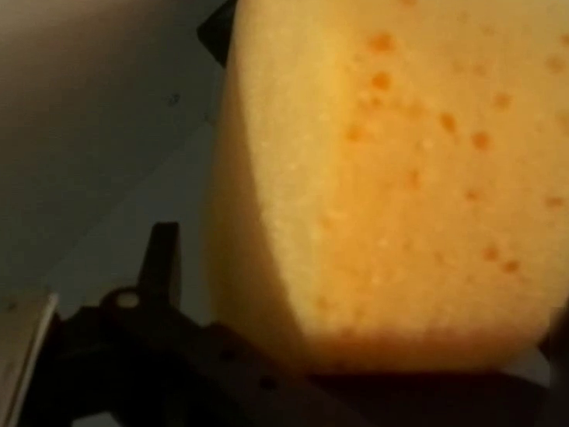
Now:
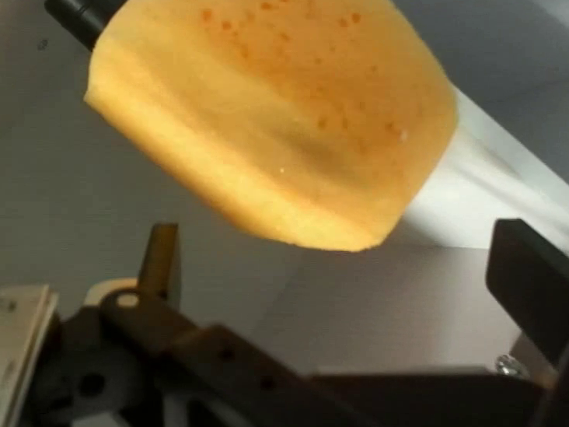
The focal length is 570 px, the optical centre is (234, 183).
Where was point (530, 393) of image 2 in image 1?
on the gripper
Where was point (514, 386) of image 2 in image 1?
on the gripper
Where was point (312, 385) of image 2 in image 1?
on the gripper
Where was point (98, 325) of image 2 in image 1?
on the gripper
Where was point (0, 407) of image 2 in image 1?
on the gripper
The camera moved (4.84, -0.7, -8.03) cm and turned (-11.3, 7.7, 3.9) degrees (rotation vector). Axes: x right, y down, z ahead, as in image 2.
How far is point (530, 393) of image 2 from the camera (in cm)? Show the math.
Match in image 1: it moves with the camera, so can't triangulate
Estimated depth ≈ 8.9 cm
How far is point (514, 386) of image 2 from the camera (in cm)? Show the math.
Match in image 1: it moves with the camera, so can't triangulate
Estimated depth ≈ 9.1 cm
